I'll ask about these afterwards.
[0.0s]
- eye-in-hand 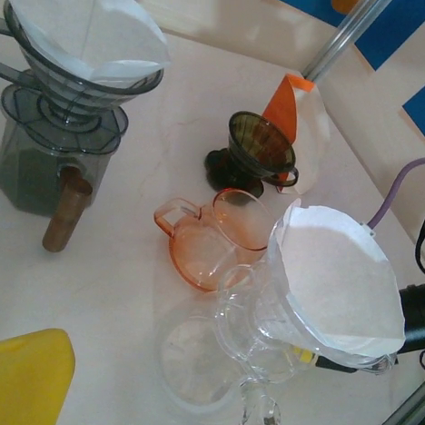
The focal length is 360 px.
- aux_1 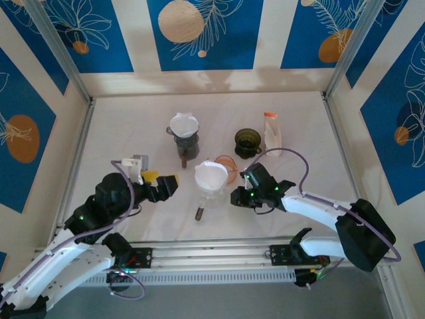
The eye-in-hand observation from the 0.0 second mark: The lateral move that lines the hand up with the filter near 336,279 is 58 millimeters to the right.
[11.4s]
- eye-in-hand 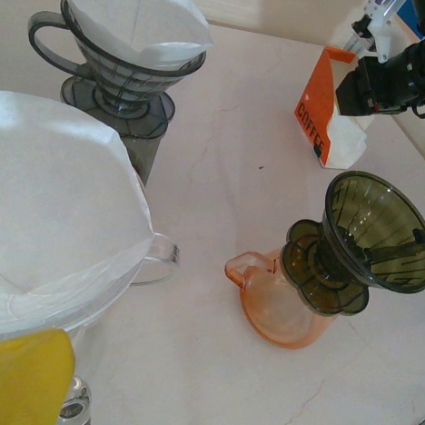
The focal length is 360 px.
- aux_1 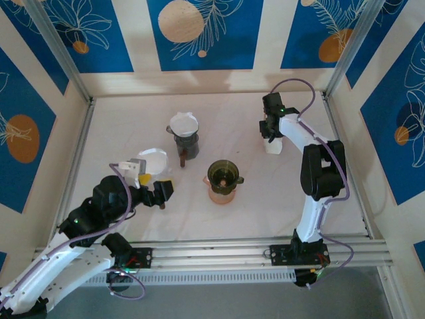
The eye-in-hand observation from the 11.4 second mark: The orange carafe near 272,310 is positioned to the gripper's right.
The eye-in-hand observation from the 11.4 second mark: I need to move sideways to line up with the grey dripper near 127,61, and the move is 82 millimeters to the left.
